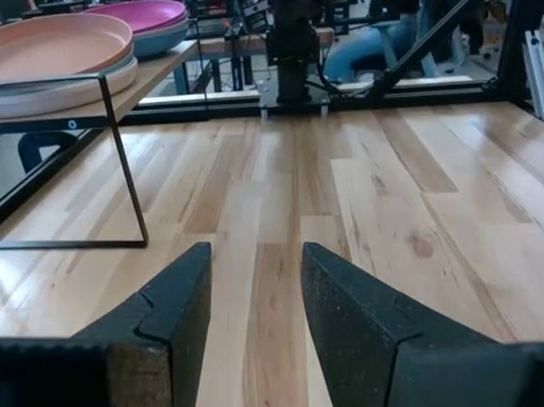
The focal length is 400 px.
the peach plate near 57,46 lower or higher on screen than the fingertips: higher
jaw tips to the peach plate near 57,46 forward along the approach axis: 38.0 cm
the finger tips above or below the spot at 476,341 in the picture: above
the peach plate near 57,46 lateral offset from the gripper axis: 20.2 cm left
